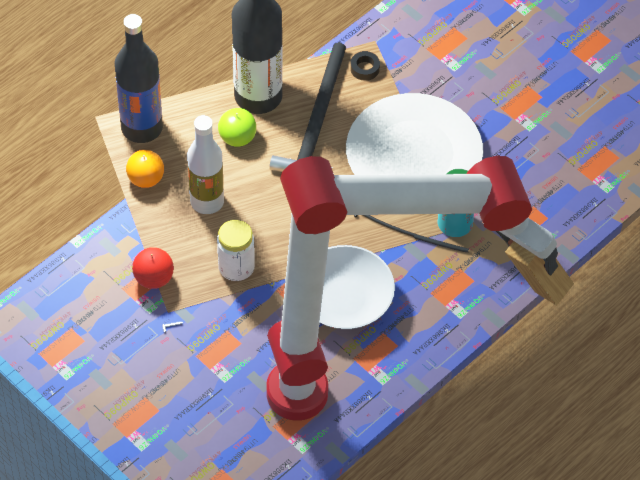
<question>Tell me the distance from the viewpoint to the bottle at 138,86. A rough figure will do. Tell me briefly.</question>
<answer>Its depth is about 4.2 m.</answer>
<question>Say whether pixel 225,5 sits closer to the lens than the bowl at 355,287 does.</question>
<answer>No</answer>
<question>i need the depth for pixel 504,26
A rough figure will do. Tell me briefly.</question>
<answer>It's 4.5 m away.</answer>
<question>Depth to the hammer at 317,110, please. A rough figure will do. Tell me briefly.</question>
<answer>Close to 4.3 m.</answer>
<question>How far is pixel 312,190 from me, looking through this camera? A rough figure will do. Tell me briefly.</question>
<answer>Its depth is about 3.5 m.</answer>
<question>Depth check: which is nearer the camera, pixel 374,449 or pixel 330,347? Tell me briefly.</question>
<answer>It looks like pixel 330,347 is nearer.</answer>
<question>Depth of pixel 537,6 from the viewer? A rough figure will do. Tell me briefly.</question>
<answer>4.5 m.</answer>
